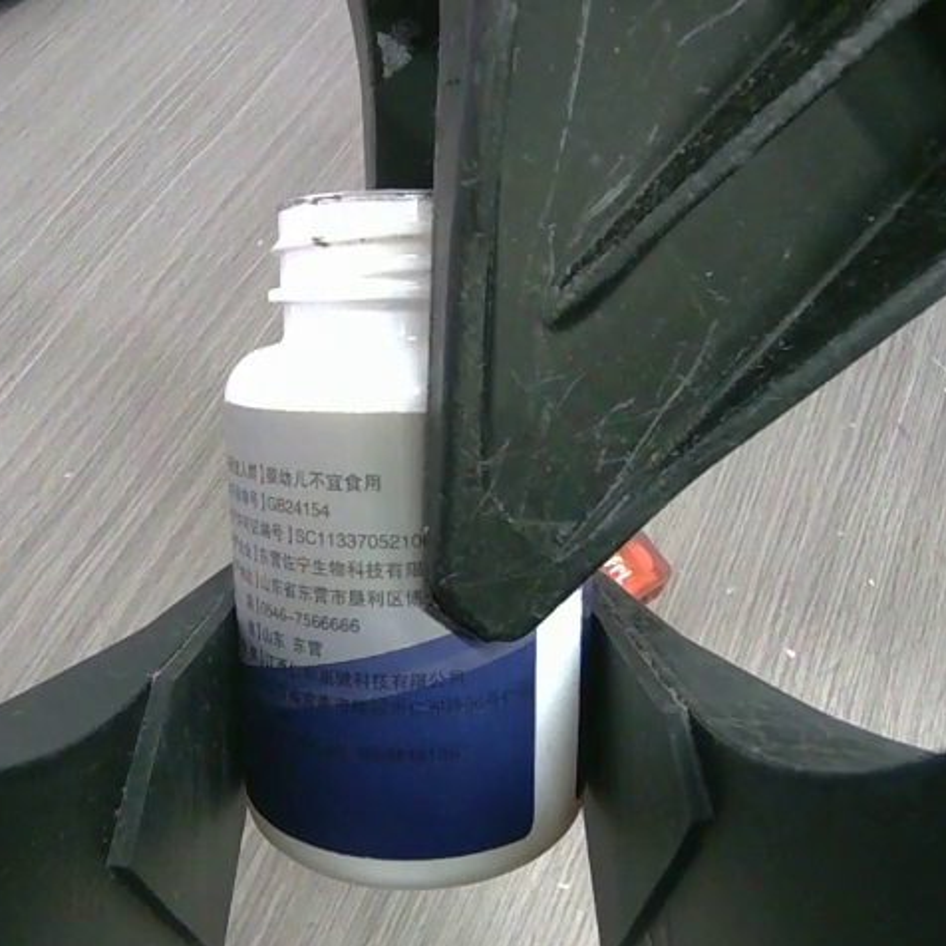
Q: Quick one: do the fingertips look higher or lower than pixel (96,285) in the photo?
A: The fingertips are lower in the photo.
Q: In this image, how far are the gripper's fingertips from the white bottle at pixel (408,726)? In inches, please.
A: I estimate 1.9 inches.
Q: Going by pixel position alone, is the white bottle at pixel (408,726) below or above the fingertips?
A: The white bottle at pixel (408,726) appears below the fingertips in the photo.
